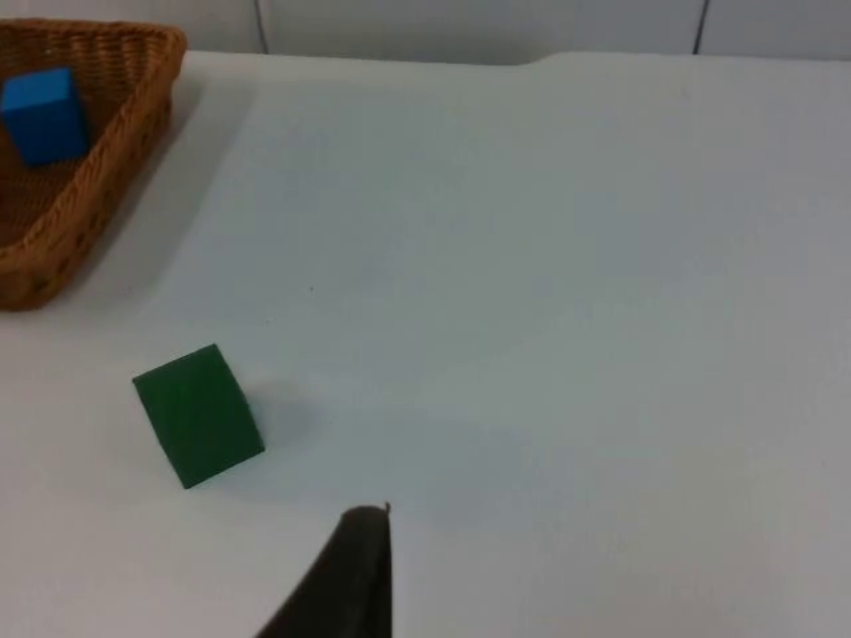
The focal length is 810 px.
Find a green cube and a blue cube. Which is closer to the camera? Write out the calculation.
Green cube: pixel (197, 414), depth ≈ 43.2 cm
Blue cube: pixel (43, 116), depth ≈ 61.7 cm
Depths: 43.2 < 61.7
Closer to the camera: green cube
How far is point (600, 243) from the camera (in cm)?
56.8
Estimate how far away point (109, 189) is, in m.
0.59
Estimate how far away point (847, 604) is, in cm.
39.3
